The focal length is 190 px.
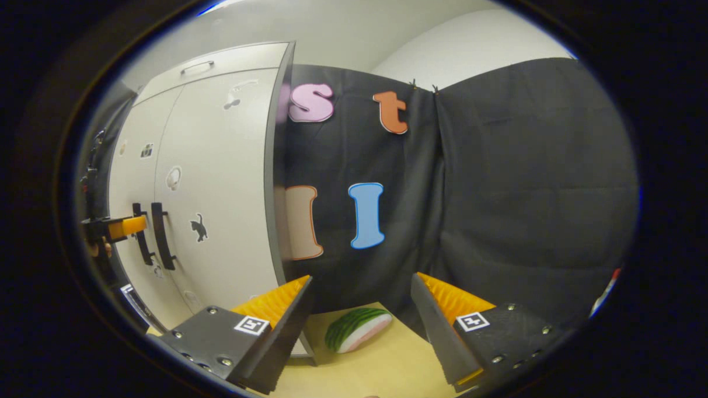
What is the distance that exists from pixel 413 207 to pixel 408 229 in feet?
0.399

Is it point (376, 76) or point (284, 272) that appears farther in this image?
point (376, 76)

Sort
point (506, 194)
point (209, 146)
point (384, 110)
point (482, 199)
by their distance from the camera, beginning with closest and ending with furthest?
1. point (209, 146)
2. point (506, 194)
3. point (482, 199)
4. point (384, 110)

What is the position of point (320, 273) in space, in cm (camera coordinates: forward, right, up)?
(72.9, -14.4, -35.8)

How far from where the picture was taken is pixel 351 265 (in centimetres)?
80.1

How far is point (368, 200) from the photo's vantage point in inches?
31.76

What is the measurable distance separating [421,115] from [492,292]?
42.92 inches

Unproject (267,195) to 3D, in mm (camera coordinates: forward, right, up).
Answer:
(306, -153, 8)

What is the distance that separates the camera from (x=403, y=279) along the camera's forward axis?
88.5cm

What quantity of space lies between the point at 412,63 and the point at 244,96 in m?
1.741

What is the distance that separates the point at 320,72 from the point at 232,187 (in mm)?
848

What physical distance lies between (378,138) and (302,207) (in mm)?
484

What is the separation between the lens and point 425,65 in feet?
3.644

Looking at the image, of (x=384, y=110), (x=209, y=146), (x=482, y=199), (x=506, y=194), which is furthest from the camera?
(x=384, y=110)

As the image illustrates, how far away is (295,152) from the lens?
677 mm

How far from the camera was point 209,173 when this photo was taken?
0.863 feet

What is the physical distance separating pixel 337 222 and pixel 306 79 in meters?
0.785

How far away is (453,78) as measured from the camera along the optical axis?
2.920 ft

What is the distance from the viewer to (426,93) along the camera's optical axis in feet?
3.086

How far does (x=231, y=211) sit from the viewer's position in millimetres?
279

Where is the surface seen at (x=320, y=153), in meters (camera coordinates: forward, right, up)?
(0.715, -0.133, 0.206)

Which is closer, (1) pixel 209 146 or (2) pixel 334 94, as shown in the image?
(1) pixel 209 146
